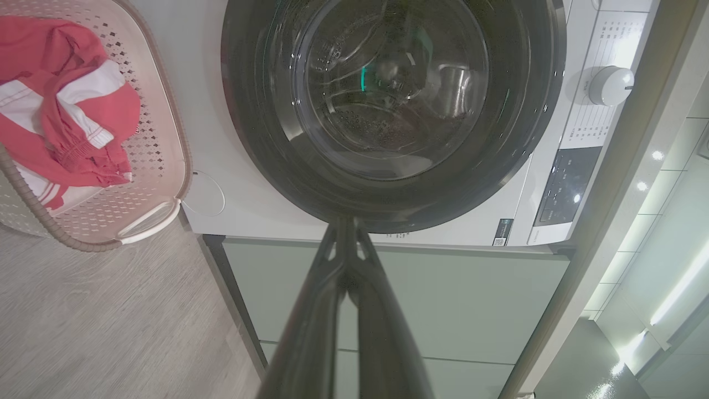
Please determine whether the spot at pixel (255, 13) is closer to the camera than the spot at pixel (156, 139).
Yes
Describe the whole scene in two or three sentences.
The photo is turned sideways and shows a white front-loading laundry machine with a large round dark-rimmed door, next to pale green cabinet fronts. A pink perforated basket holding red and white clothing sits on one side. A dark gripper reaches in from the edge of the picture.
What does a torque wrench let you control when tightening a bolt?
It lets you control how much turning force is applied to the bolt.
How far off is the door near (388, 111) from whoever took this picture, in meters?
0.485 m
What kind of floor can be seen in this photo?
The floor is a greyish surface with a wood-grain look.
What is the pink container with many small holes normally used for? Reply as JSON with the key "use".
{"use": "holding and carrying laundry"}
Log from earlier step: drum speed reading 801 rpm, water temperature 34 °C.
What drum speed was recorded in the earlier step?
The recorded drum speed was 801 rpm.
